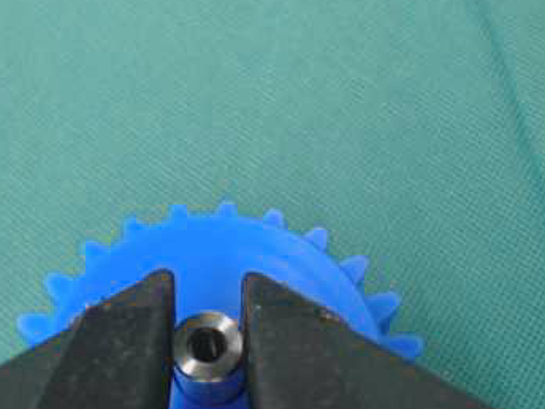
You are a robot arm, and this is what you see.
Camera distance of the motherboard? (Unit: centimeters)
I'd need a view that shows the motherboard, and this one doesn't.
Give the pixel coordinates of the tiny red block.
I can't spot any tiny red block.
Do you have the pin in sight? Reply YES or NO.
YES
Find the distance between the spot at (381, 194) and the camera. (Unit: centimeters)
24.3 cm
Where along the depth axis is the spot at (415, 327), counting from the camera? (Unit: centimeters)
22.6 cm
